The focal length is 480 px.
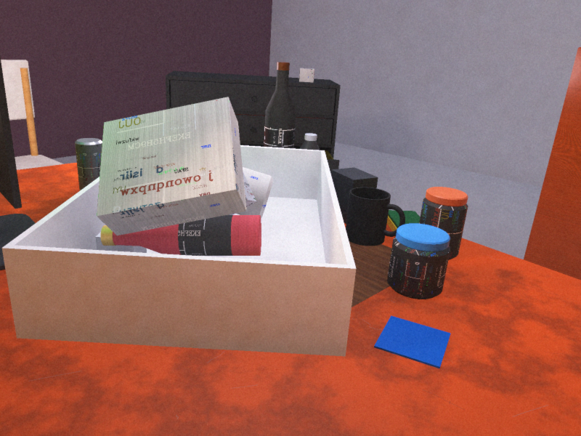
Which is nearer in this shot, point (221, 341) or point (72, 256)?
point (72, 256)

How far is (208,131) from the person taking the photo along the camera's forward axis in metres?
0.68

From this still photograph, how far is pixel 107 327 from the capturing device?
1.898 ft

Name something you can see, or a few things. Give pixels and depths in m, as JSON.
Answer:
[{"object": "jar", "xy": [418, 261], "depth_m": 0.707}, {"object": "bottle", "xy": [197, 237], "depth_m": 0.685}, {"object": "tile", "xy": [413, 341], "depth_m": 0.624}, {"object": "mug", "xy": [370, 216], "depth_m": 0.890}]

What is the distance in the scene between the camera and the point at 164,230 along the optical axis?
686mm

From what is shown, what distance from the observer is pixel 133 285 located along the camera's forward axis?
55.8 centimetres

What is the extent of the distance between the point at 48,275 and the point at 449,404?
473 mm

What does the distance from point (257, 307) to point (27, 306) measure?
0.27m

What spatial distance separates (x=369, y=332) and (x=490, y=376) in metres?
0.15

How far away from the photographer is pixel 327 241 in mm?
820

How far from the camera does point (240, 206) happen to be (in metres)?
0.67

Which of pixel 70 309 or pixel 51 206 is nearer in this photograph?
pixel 70 309

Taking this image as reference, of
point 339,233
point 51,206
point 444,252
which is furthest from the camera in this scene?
point 51,206

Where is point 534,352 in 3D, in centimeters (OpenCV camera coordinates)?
(31.5, 17.3, 62.4)

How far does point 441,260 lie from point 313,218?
0.36 metres

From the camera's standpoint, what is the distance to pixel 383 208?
892 millimetres

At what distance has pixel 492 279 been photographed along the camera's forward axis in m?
0.81

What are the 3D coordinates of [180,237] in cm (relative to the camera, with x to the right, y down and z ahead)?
(-15.6, 2.8, 68.5)
